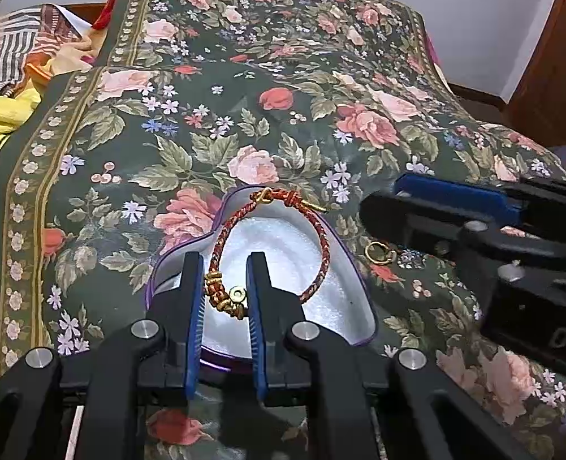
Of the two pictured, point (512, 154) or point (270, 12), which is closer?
point (512, 154)

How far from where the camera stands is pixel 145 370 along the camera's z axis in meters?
0.07

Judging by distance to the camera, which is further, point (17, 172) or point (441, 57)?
point (441, 57)

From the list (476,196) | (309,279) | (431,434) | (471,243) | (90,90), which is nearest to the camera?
(431,434)

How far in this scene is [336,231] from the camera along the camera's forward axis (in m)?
0.23

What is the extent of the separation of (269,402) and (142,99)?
24.1 cm

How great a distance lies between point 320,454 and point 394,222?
86 millimetres

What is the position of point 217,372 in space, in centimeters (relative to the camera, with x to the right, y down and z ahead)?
(-2.5, 6.0, 13.6)

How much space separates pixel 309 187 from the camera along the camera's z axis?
241 millimetres

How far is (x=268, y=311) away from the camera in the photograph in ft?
0.30

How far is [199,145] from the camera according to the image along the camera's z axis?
0.763 ft

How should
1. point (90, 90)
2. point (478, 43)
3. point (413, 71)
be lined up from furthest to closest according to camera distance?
point (478, 43) → point (413, 71) → point (90, 90)

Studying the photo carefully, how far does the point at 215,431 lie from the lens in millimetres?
131

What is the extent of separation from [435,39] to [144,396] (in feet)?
6.78

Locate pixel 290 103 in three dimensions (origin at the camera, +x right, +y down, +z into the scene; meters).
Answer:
(0.007, -0.100, 0.263)

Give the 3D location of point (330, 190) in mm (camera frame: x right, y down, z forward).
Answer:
(34, -27, 244)

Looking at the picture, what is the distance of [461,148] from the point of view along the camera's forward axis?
0.972 feet

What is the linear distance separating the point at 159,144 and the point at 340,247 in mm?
138

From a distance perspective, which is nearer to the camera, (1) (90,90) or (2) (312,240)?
(2) (312,240)

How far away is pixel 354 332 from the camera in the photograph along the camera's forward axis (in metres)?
0.15

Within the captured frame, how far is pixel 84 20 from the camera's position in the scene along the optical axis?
0.68 metres

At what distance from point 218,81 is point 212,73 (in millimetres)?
13
